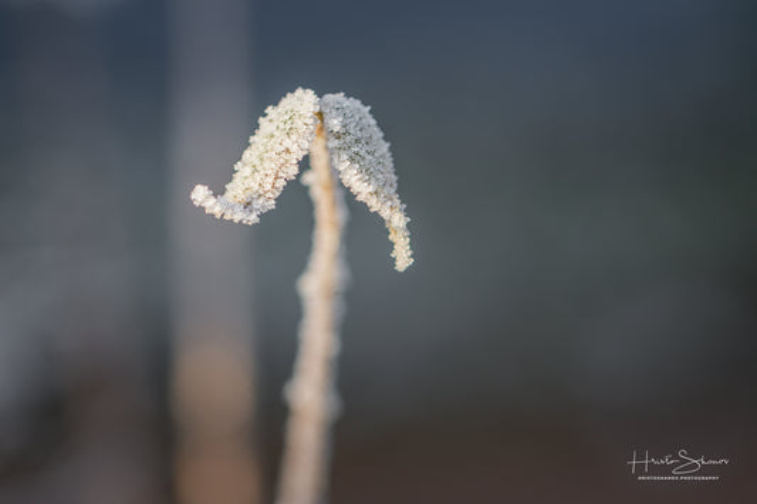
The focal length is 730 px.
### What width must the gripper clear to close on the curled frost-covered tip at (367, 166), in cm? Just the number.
0.6

